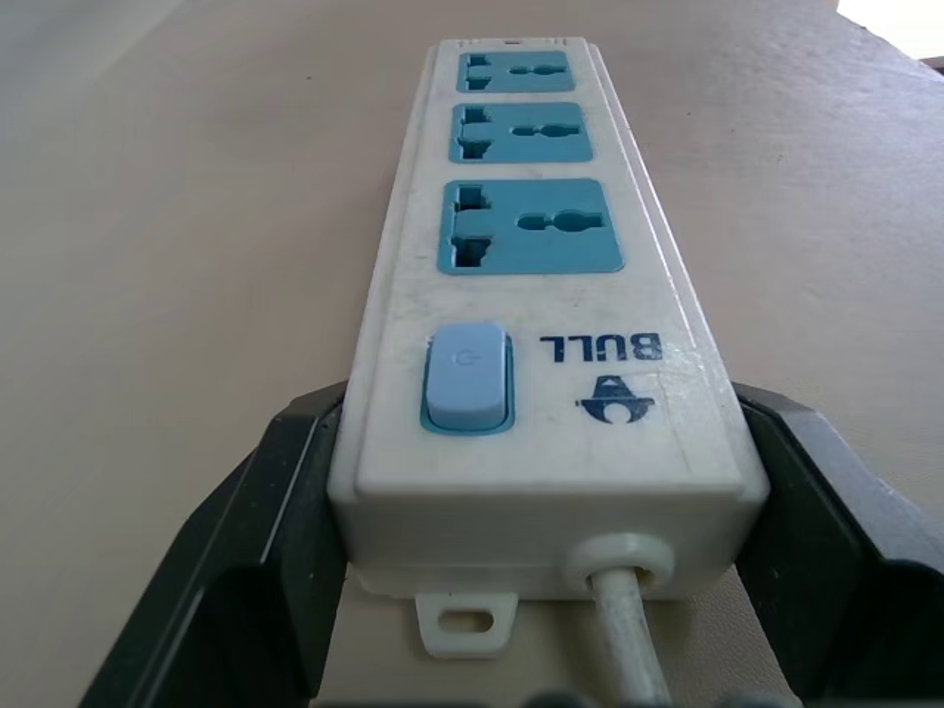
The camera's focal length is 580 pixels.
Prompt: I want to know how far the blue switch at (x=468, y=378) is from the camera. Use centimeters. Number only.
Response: 8.0

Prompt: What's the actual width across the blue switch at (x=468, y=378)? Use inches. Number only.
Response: 0.5

